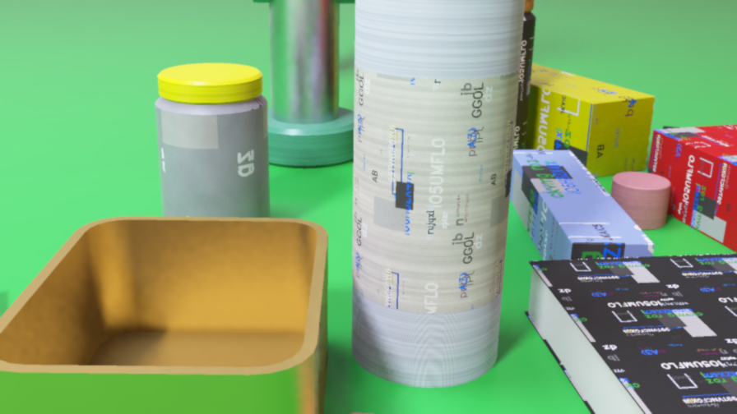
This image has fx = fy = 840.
- which farther the box near 571,209 or point 629,297: the box near 571,209
- farther from camera (point 322,81 vs the jar near 213,141): point 322,81
- the cylinder near 642,197 z-depth: 60 cm
